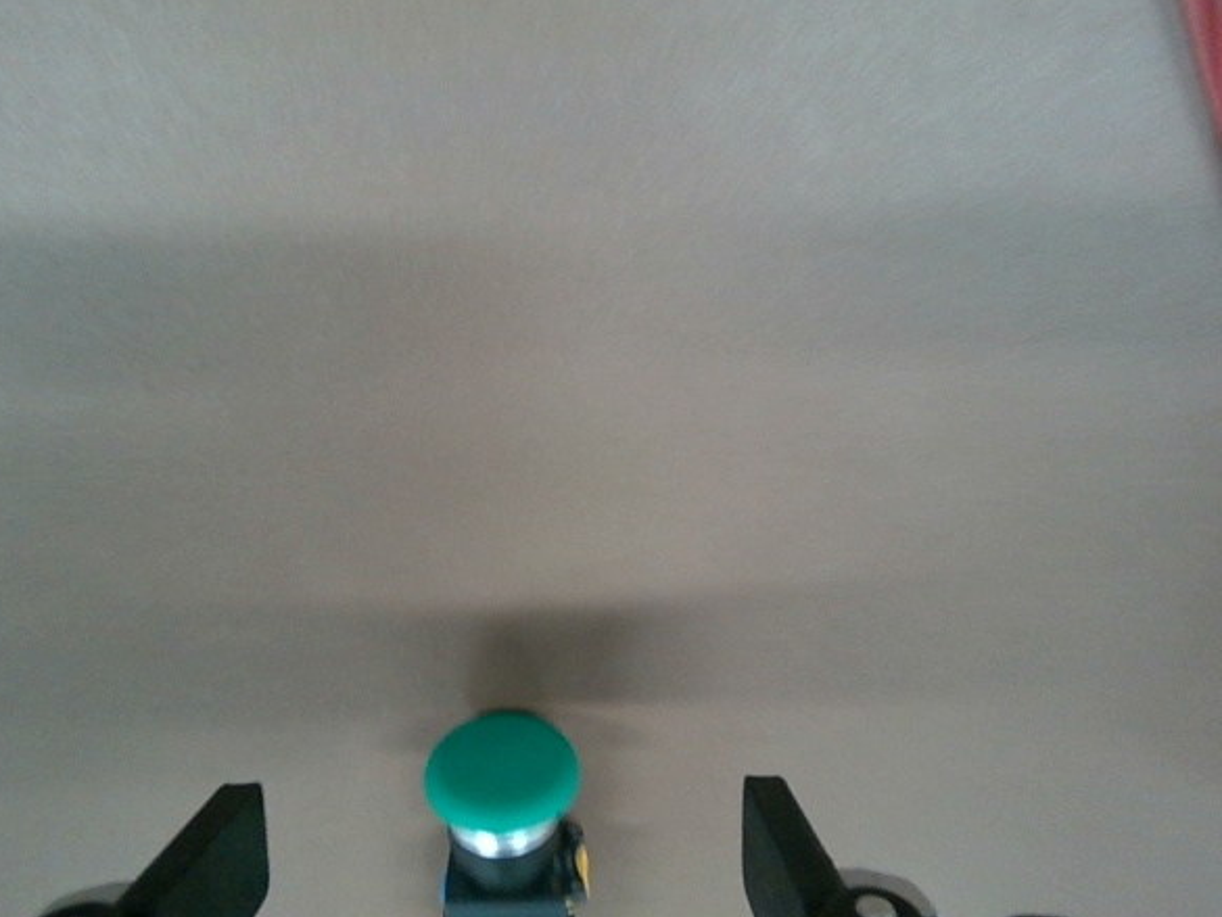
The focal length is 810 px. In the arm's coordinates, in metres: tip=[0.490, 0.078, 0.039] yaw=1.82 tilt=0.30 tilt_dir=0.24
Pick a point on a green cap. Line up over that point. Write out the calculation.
Green cap: at (504, 773)
Spot straight below the gripper: (520, 653)
Gap right in the picture ≈ -0.003 m
Gap up in the picture ≈ -0.022 m
Picture right, in the arm's axes = (cos(yaw), sin(yaw)) = (cos(1.82), sin(1.82)) = (-0.247, 0.969)
Picture up, in the arm's axes = (-sin(yaw), cos(yaw)) = (-0.969, -0.247)
Move = gap right × picture right + gap up × picture up = -0.003 × (-0.247, 0.969) + (-0.022) × (-0.969, -0.247) = (0.022, 0.003) m
New position = tip + move = (0.490, 0.078) + (0.022, 0.003) = (0.512, 0.081) m
Distance to move = √(0.022² + 0.003²) = 0.022 m
Lined up before moving (within 0.02 m)? 0.022 ≥ 0.02, so no
